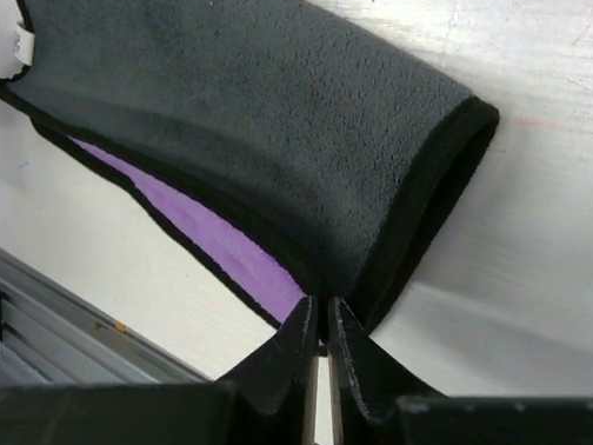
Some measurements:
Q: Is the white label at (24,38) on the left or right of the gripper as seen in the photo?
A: Left.
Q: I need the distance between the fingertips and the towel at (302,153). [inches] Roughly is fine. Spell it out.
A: Three inches.
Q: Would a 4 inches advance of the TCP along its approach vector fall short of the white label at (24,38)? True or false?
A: True.
